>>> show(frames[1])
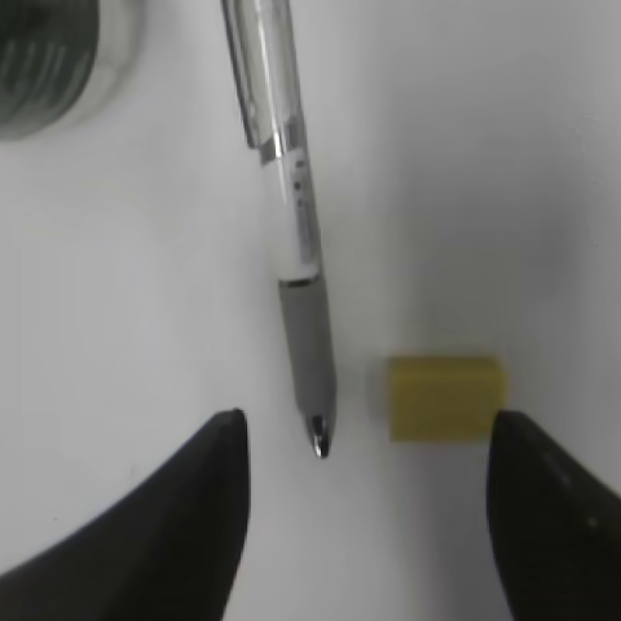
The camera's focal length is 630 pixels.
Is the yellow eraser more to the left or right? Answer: right
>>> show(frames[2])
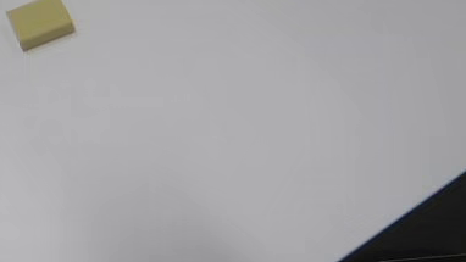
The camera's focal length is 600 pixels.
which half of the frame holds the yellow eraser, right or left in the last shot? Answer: left
